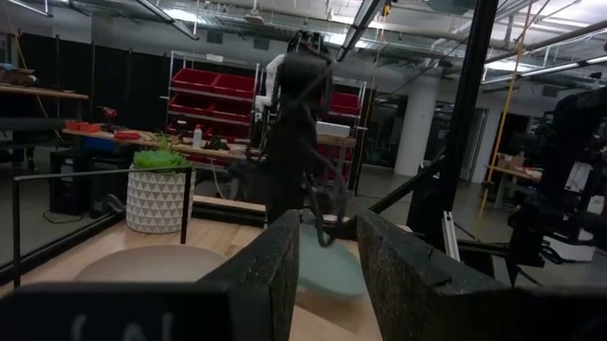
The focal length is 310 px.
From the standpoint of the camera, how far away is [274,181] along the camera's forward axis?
0.44m

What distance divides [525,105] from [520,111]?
116 millimetres

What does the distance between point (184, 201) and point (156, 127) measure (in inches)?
135.67

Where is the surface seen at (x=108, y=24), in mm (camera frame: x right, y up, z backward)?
(-2849, 2162, -4389)

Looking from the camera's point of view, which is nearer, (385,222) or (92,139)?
(385,222)

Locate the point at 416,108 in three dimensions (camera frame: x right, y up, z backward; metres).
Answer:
(1.686, 0.988, -4.648)

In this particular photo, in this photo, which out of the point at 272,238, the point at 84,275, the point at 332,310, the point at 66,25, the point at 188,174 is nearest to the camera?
the point at 272,238

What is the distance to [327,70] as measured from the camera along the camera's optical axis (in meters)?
0.43

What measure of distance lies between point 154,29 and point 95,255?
16.056 feet

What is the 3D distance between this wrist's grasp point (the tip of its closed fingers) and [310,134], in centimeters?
28.7

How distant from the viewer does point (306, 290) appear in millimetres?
503

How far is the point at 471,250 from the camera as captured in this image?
76.8cm

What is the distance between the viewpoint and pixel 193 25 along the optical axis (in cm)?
445.7

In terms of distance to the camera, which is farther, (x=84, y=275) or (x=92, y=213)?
(x=92, y=213)

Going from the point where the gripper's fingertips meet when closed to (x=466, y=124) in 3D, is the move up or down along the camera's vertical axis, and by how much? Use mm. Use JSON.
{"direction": "up", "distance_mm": 131}

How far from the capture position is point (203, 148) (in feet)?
9.57

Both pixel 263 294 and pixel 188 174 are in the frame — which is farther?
pixel 188 174

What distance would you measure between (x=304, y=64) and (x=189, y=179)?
0.37 metres

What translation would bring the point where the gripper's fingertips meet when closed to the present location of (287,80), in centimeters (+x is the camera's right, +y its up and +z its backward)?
(-3.5, 14.8, -31.9)

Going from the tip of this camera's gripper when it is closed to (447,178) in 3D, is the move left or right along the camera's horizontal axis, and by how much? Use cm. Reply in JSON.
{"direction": "right", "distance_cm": 32.6}

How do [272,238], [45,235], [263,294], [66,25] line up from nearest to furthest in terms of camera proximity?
[263,294], [272,238], [45,235], [66,25]

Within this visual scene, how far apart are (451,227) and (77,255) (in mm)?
746

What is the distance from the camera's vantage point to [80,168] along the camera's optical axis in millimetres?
2616

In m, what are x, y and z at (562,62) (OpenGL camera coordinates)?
(3.542, 1.524, -4.181)

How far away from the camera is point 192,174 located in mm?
667

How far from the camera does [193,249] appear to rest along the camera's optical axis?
17.07 inches

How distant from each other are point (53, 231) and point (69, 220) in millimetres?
253
